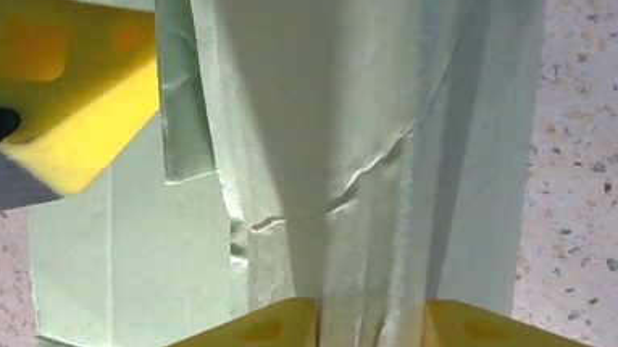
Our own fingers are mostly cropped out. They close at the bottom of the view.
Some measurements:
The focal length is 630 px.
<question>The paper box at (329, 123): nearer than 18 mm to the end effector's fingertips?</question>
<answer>No.</answer>
